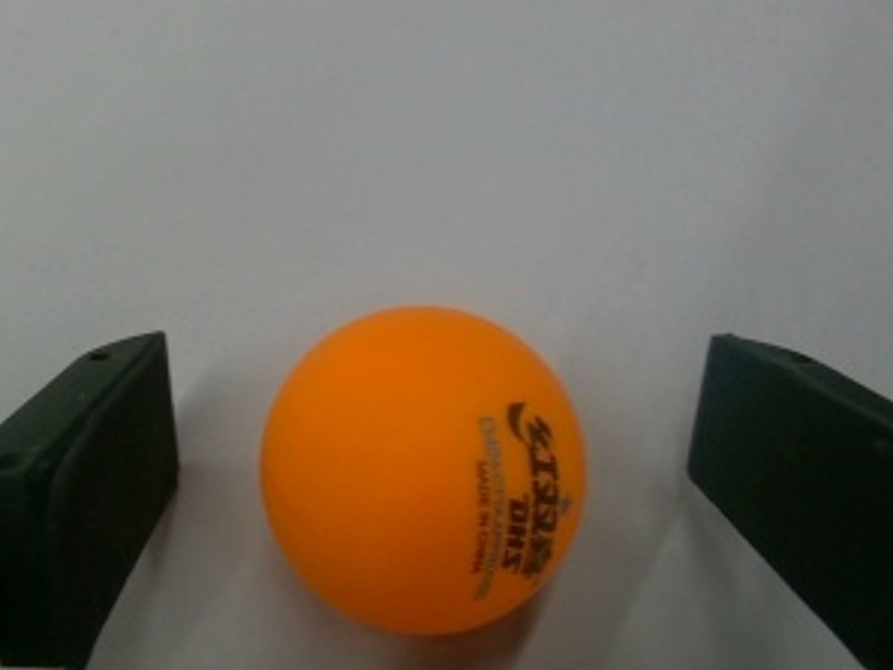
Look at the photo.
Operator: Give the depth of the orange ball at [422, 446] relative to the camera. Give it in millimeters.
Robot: 65
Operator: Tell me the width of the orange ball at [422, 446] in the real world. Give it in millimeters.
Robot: 36
